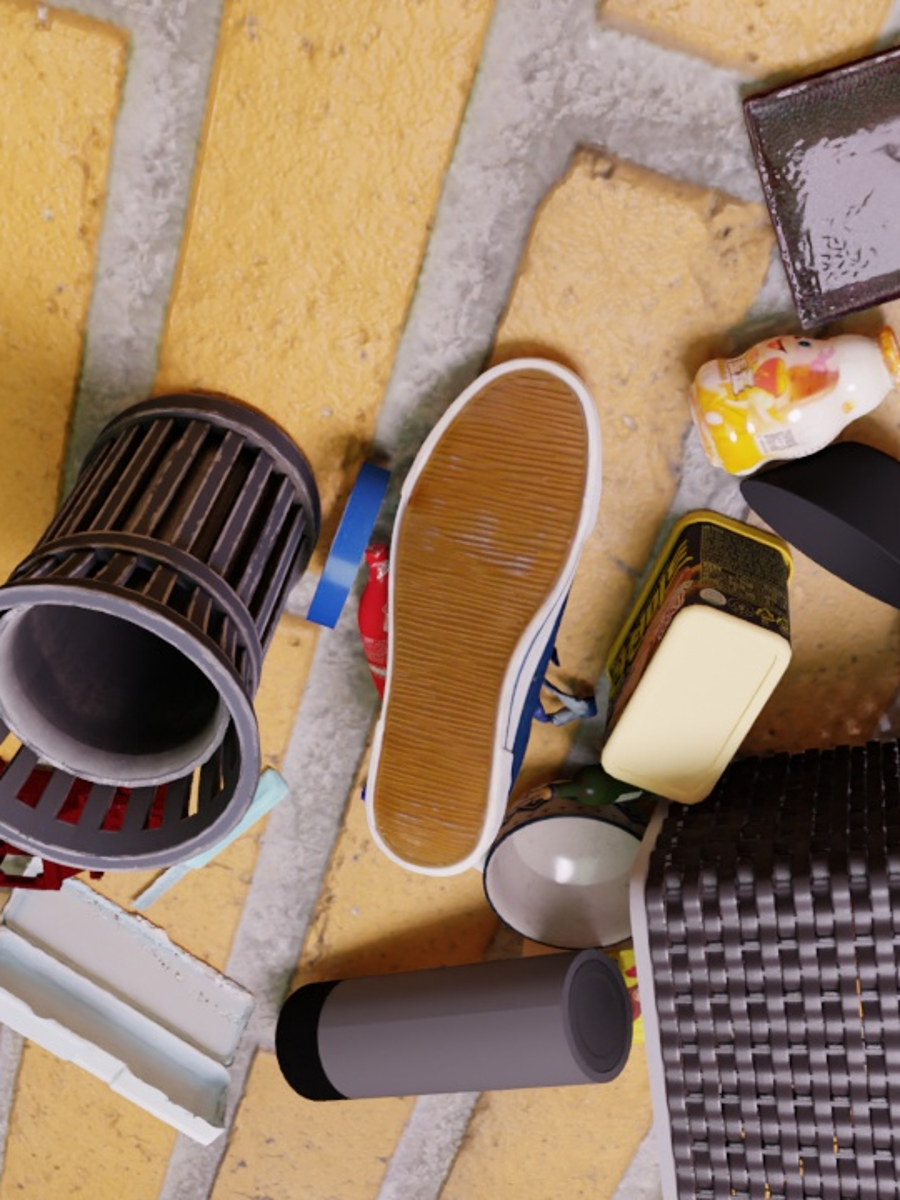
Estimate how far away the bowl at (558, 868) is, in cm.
97.7
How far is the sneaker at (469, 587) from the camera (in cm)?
87.5
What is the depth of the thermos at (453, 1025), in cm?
102.0
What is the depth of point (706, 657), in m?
0.824
